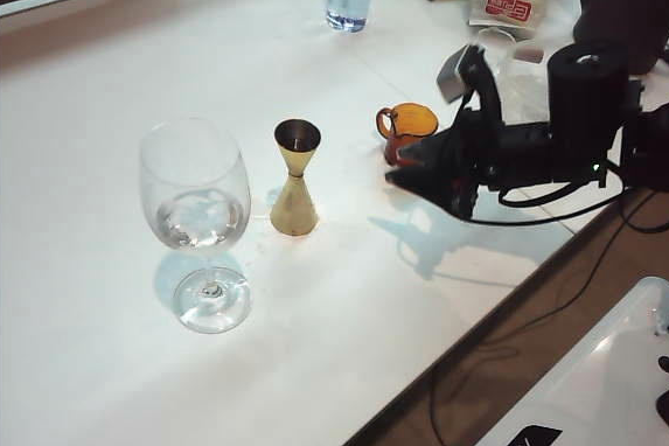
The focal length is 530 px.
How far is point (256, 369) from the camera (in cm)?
49.5
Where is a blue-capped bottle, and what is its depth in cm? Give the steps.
Pixel: (347, 7)
Endpoints: (325, 11), (368, 11)
Span in the image = 368 - 325 = 43 px
Real span ≈ 6.4 cm
Depth = focal length * real span / span in the image = 530 * 6.4 / 43 = 78.9 cm
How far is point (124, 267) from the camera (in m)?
0.529
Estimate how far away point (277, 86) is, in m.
0.711
